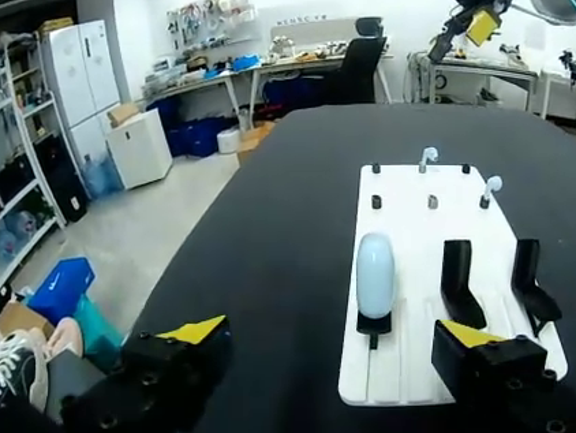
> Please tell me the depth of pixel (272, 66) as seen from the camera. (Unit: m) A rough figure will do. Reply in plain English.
The camera is 2.4 meters from pixel (272, 66).
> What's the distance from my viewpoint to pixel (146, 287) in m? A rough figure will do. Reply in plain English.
I'd estimate 1.4 meters.
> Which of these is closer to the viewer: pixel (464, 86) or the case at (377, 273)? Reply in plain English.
That would be the case at (377, 273).
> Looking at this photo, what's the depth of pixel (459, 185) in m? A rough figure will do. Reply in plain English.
Roughly 0.3 meters.
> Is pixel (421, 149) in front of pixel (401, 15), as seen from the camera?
Yes.
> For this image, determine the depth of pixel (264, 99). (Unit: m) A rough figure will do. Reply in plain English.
The depth is 2.7 meters.
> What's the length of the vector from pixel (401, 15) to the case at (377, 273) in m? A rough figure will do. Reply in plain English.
Close to 3.1 meters.
